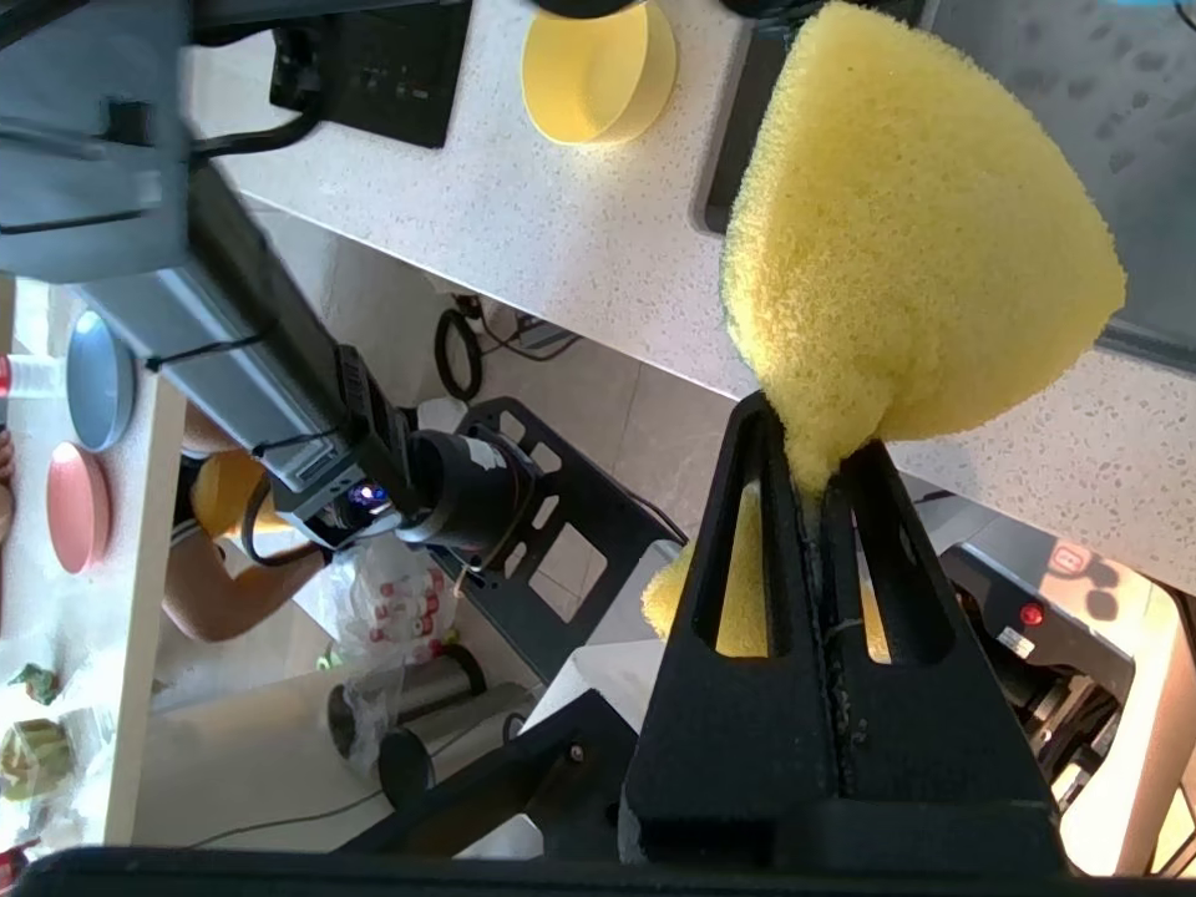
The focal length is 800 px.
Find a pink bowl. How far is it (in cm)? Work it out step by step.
Pixel: (79, 490)
Opposite edges: (71, 444), (85, 569)
Apparent size = sqrt((85 - 71)^2 + (569 - 444)^2) = 126 px
Real size: about 20.1 cm
Depth = focal length * real size / apparent size = 800 * 20.1 / 126 = 127.6 cm
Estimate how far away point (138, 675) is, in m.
1.247
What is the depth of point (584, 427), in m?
1.783
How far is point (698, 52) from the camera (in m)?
0.546
